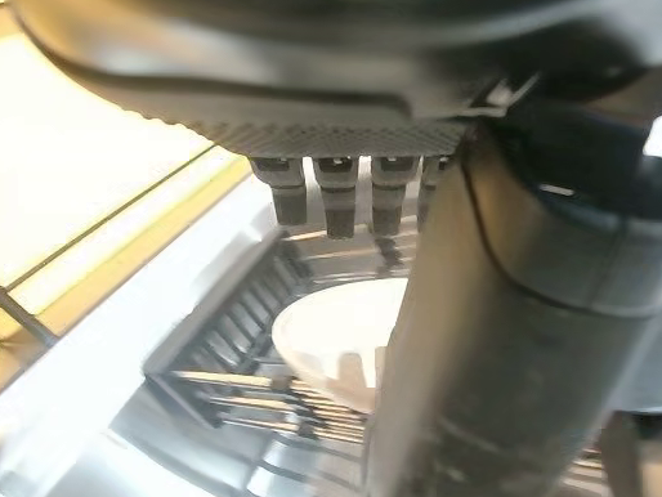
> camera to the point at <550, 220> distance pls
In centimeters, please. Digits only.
4.7
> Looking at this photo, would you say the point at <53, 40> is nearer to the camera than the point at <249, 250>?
yep
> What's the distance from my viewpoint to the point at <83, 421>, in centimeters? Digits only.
34.4
